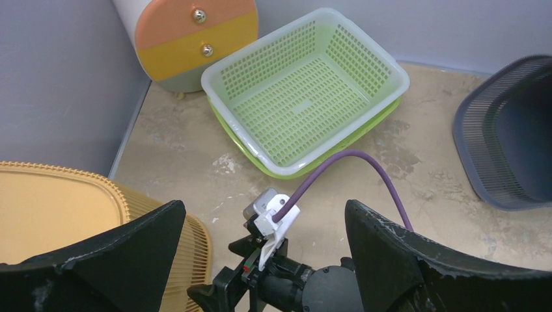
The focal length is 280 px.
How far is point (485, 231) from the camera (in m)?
0.556
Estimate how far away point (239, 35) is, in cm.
53.2
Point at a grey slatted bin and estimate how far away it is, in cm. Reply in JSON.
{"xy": [502, 119], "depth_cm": 63.0}
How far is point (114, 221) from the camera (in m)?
0.233
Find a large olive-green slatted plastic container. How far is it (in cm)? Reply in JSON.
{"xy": [301, 91], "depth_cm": 64.5}
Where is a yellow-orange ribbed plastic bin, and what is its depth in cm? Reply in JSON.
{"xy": [45, 190], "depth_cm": 23.8}
